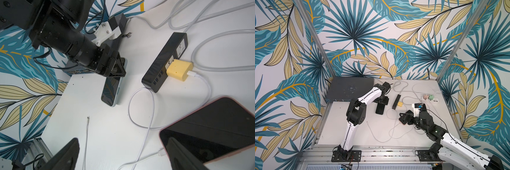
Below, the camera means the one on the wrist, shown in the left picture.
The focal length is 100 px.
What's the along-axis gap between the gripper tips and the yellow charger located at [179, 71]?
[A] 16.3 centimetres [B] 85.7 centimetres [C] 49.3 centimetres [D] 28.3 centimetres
[A] 16.3 centimetres
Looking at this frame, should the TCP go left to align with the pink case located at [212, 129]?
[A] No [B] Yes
[A] No
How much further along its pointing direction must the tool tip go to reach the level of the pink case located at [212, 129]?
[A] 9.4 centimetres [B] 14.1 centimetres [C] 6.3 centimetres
[C] 6.3 centimetres
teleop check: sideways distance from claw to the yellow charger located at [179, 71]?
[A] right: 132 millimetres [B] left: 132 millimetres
[A] right: 132 millimetres
